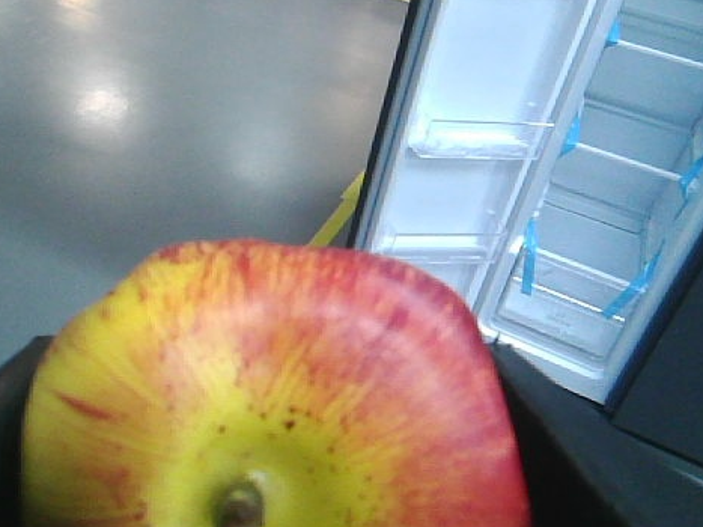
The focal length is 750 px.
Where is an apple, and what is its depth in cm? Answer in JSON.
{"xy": [270, 416], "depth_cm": 8.7}
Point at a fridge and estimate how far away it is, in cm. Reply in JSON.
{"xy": [604, 20], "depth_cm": 143.9}
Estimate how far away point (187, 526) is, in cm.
8.6
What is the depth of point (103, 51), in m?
3.335
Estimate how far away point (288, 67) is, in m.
3.492
